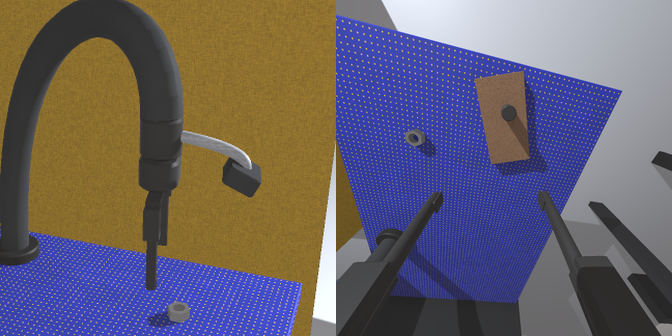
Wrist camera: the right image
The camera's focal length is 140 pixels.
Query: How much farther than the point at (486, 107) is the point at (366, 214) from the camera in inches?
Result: 5.3 inches
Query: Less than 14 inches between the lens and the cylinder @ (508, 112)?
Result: yes
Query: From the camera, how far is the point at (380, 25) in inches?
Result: 35.1 inches
